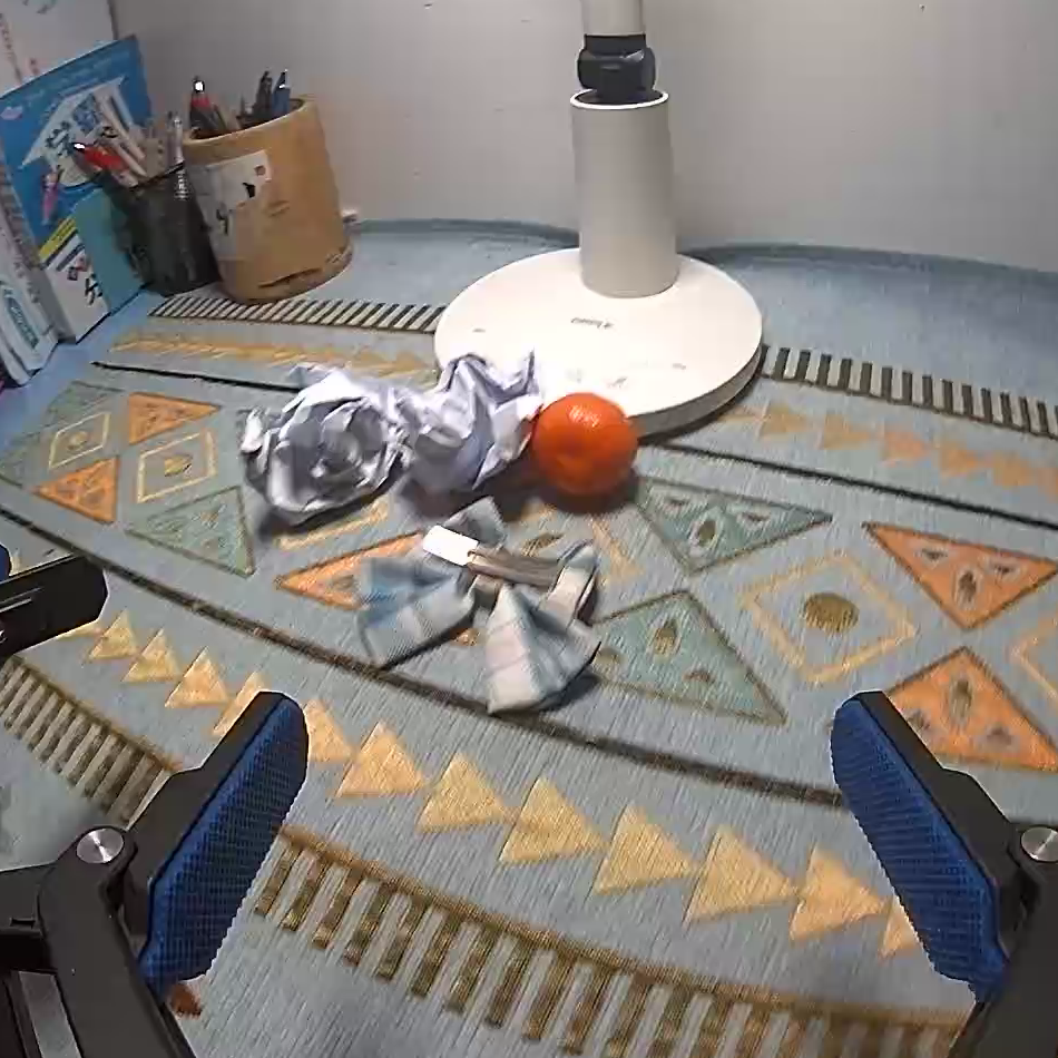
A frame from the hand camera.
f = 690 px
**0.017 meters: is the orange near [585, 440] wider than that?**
Yep.

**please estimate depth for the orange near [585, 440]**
24.2 centimeters.

